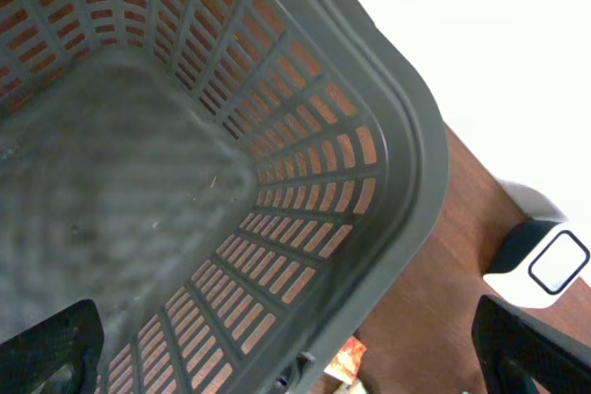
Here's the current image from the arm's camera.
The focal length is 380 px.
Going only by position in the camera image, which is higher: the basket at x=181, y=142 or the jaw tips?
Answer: The basket at x=181, y=142.
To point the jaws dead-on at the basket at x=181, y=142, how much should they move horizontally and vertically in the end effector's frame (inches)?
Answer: 4.8 inches left, 2.7 inches down.
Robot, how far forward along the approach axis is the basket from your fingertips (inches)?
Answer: ~12.8 inches.
